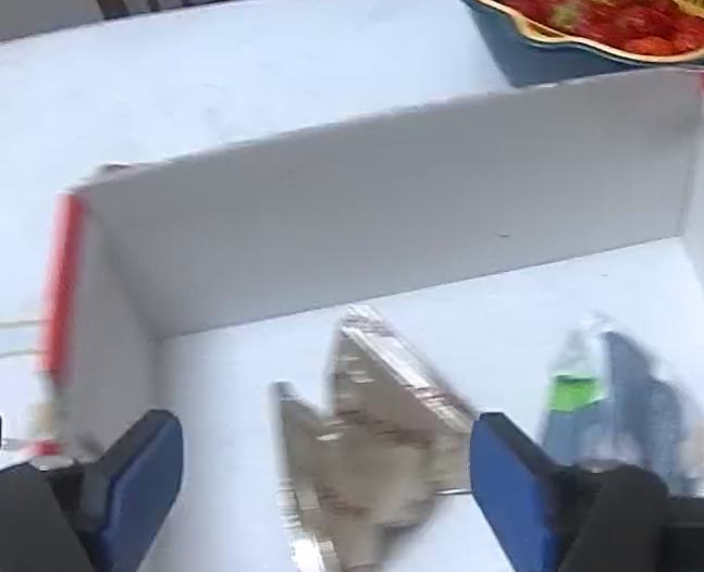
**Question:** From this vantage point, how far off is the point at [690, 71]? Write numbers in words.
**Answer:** thirty-one centimetres

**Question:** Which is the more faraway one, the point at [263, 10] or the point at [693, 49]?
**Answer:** the point at [263, 10]

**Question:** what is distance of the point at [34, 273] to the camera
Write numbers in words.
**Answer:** forty-six centimetres

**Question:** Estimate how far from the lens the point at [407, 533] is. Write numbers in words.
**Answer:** thirty-three centimetres

